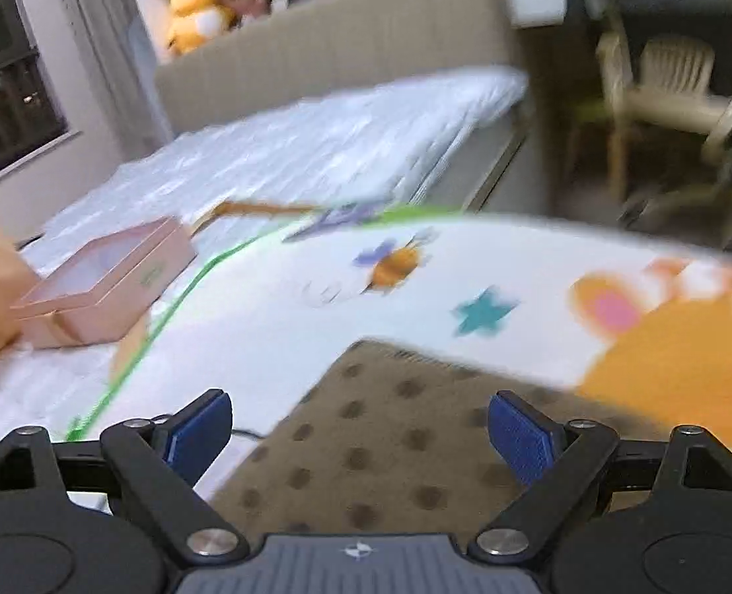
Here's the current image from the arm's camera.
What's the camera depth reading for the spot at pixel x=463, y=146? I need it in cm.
84.3
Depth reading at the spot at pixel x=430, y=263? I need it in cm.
40.8
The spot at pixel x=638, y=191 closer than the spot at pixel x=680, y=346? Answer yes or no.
no
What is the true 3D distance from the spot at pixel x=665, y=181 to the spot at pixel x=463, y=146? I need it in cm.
92.6
